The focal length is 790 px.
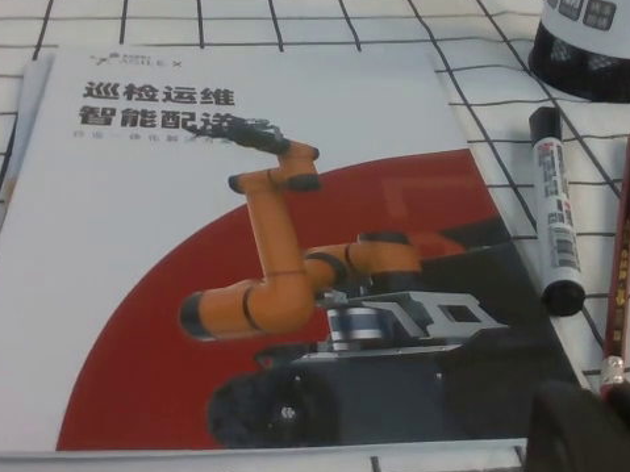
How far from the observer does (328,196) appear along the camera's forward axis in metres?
0.364

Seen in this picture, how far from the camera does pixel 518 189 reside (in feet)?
1.264

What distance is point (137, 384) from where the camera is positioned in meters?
0.267

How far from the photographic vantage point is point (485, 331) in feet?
0.984

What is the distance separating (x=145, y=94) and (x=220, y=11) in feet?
0.426

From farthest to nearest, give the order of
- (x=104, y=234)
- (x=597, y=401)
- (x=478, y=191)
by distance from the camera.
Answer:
(x=478, y=191)
(x=104, y=234)
(x=597, y=401)

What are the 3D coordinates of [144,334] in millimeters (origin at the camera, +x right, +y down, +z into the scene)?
(-62, 36, 286)

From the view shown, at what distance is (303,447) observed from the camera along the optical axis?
9.90 inches

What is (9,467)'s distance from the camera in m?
0.242

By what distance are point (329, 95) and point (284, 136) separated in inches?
2.01

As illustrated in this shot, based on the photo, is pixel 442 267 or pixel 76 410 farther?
pixel 442 267

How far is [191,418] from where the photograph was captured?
25.7 cm

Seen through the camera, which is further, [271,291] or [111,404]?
[271,291]

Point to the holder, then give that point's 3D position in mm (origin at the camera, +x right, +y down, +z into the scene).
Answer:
(628,29), at (164, -108, 433)

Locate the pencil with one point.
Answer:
(621,258)

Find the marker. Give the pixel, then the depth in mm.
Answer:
(558,208), 348 mm

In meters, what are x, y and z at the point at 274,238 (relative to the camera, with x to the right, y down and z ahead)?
(-0.017, 0.001, 0.336)

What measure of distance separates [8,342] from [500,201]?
0.738 ft

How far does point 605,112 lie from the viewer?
17.62 inches

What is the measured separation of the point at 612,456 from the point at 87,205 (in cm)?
29.0
